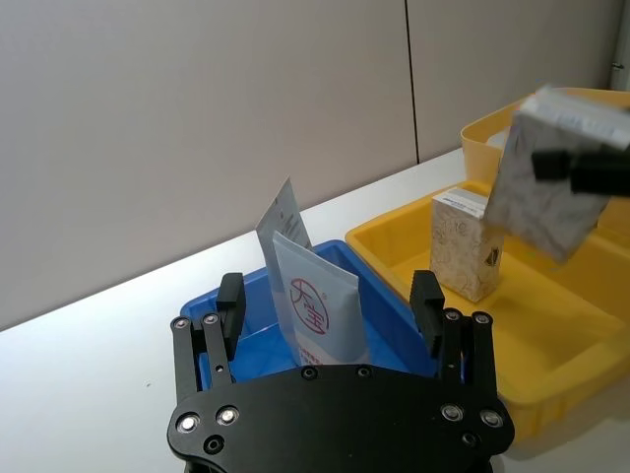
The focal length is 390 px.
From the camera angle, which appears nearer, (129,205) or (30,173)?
(30,173)

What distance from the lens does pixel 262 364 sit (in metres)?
0.378

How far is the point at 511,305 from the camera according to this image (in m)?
0.378

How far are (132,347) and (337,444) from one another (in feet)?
1.356

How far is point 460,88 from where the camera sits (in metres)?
0.646

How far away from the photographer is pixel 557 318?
1.166 ft

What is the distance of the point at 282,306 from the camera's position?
11.48 inches

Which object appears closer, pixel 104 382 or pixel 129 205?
pixel 104 382

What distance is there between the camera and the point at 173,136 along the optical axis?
1.627 ft

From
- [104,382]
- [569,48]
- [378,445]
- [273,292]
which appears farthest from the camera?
[569,48]

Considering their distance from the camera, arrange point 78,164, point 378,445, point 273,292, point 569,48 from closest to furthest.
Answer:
point 378,445
point 273,292
point 78,164
point 569,48

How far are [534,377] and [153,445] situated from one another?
332mm

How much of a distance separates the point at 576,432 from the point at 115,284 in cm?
56.0

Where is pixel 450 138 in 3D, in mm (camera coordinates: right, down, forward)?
(243, -177, 689)

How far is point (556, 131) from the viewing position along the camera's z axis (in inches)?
8.44

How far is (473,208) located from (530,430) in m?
0.181

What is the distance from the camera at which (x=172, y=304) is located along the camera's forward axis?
0.495 metres

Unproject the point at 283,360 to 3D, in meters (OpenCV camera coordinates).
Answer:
(-0.029, 0.119, 0.377)

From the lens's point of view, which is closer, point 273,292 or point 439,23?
point 273,292

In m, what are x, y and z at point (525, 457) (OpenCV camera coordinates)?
(0.148, 0.154, 0.269)

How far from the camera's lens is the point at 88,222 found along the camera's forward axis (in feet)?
1.647

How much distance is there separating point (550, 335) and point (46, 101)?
56.6 centimetres

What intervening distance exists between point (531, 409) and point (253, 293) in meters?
0.255
